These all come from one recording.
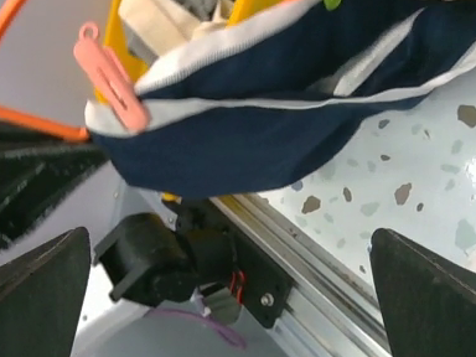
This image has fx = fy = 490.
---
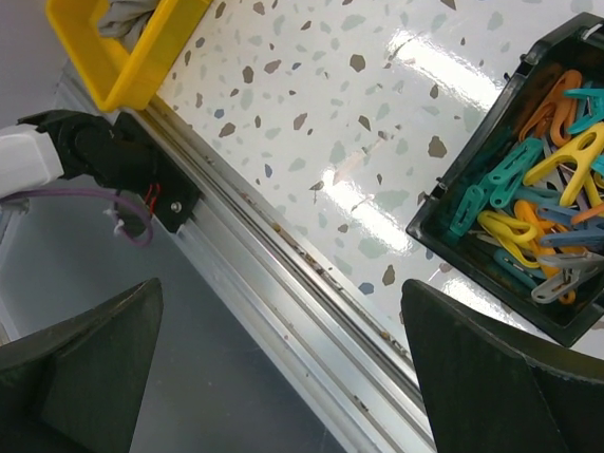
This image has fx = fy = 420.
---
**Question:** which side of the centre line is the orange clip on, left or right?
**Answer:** right

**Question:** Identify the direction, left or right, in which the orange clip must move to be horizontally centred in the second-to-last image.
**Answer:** right

